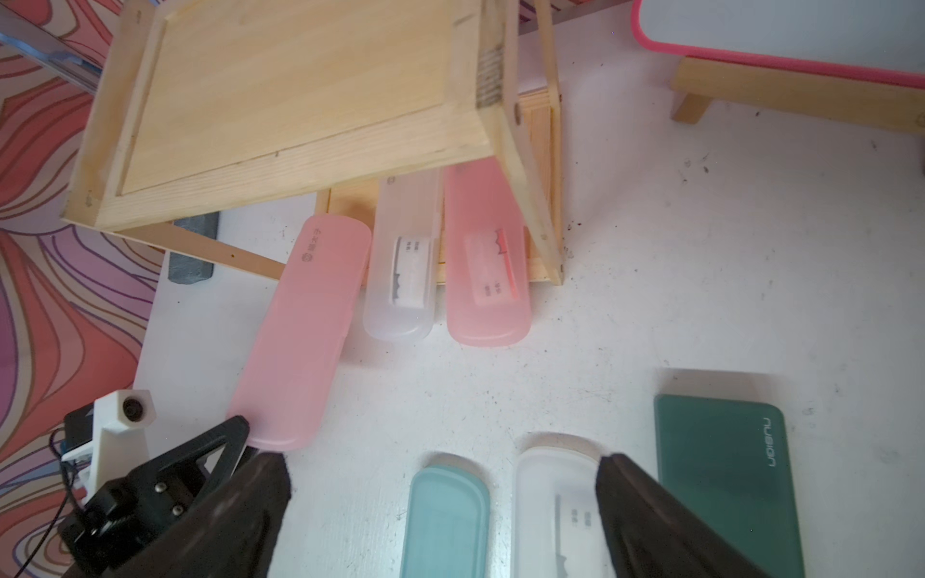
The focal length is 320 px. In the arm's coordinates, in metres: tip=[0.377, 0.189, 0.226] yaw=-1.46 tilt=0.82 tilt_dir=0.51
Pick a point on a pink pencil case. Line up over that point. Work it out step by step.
Pink pencil case: pixel (284, 386)
Spot straight below the gripper: (542, 416)
Error right in the image ≈ -0.196 m
Error up in the image ≈ 0.023 m
Image right, in the arm's axes = (cos(yaw), sin(yaw)) = (cos(-1.46), sin(-1.46)) = (0.111, -0.994)
Image up, in the arm's axes = (-sin(yaw), cos(yaw)) = (0.994, 0.111)
Move = error right * image right + error up * image up = -0.196 * (0.111, -0.994) + 0.023 * (0.994, 0.111) = (0.001, 0.197) m
Goal = tip + move = (0.377, 0.189) + (0.001, 0.197) = (0.378, 0.386) m
Distance to move = sqrt(0.001^2 + 0.197^2) = 0.197 m
Lined up before the move (within 0.02 m)? 0.197 >= 0.02, so no
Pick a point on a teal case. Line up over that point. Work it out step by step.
Teal case: pixel (448, 502)
Spot straight below the gripper: (542, 416)
Error right in the image ≈ -0.086 m
Error up in the image ≈ -0.071 m
Image right, in the arm's axes = (cos(yaw), sin(yaw)) = (cos(-1.46), sin(-1.46)) = (0.111, -0.994)
Image up, in the arm's axes = (-sin(yaw), cos(yaw)) = (0.994, 0.111)
Move = error right * image right + error up * image up = -0.086 * (0.111, -0.994) + (-0.071) * (0.994, 0.111) = (-0.080, 0.078) m
Goal = tip + move = (0.377, 0.189) + (-0.080, 0.078) = (0.297, 0.267) m
Distance to move = sqrt((-0.080)^2 + 0.078^2) = 0.112 m
Lined up before the move (within 0.02 m)? 0.112 >= 0.02, so no
